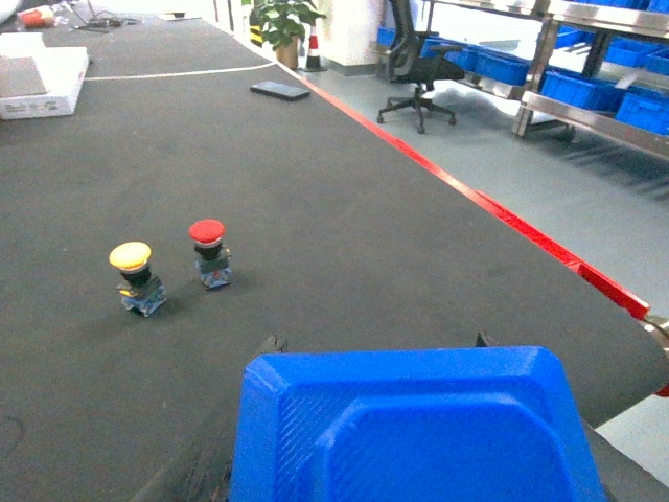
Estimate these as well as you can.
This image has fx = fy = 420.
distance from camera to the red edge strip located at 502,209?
Around 709 millimetres.
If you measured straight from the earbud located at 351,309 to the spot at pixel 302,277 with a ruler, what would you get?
This photo doesn't show any earbud.
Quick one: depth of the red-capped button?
Depth: 487 millimetres.
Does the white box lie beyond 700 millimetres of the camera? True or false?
true
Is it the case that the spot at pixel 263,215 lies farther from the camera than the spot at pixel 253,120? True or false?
false
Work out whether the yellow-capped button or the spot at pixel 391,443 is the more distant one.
It would be the yellow-capped button.
